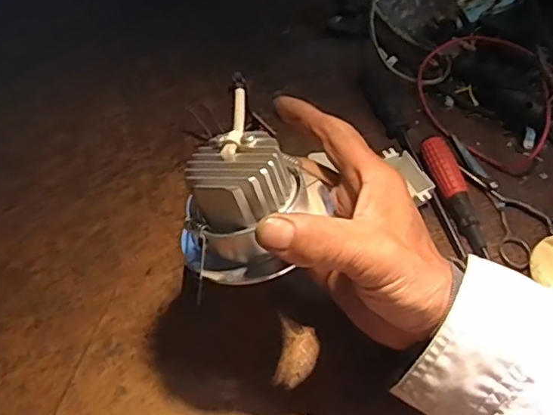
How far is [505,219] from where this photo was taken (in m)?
0.424

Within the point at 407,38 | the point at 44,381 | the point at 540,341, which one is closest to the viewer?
the point at 540,341

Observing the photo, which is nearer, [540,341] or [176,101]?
[540,341]

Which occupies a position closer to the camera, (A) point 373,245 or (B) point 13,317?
(A) point 373,245

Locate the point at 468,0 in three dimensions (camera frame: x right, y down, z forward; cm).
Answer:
(18.6, -20.0, 52.5)

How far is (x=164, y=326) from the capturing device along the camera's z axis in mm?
360

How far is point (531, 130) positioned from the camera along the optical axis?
468 mm

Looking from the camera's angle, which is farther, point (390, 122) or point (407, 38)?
point (407, 38)

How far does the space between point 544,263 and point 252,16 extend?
35.9cm

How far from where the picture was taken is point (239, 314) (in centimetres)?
36.4

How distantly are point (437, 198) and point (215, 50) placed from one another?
247mm

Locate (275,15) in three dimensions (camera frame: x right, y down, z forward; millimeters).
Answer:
(-1, -193, 558)

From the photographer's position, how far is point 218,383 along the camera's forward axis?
0.342m

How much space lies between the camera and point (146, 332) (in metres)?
0.357

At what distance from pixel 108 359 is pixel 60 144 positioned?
0.593 feet

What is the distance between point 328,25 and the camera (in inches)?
21.25

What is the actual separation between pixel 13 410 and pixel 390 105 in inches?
13.98

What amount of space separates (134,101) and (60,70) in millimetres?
69

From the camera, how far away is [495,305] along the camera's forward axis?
29.4 cm

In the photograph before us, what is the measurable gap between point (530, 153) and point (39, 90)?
16.14 inches

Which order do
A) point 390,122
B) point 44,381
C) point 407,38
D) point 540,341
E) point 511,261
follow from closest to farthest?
point 540,341, point 44,381, point 511,261, point 390,122, point 407,38

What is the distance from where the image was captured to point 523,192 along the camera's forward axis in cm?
43.7

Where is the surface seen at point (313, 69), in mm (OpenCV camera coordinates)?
(35, -127, 509)
